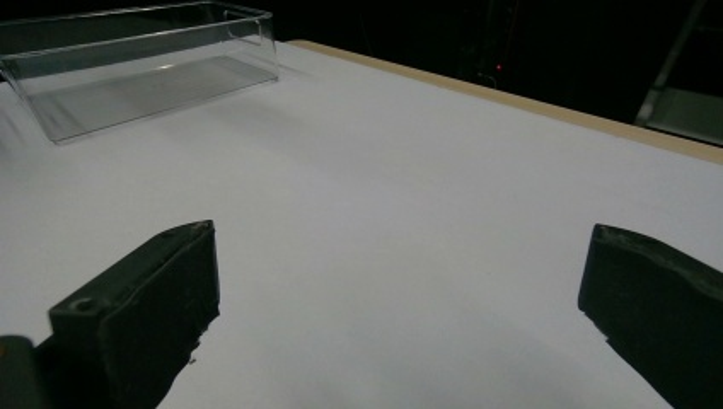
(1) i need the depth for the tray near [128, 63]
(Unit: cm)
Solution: 33.9 cm
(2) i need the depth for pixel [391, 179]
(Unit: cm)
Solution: 29.3 cm
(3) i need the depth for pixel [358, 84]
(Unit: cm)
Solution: 47.0 cm
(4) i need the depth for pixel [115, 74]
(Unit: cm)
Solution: 33.7 cm
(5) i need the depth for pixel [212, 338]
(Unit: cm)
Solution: 18.0 cm
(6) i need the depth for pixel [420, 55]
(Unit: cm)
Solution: 134.7 cm
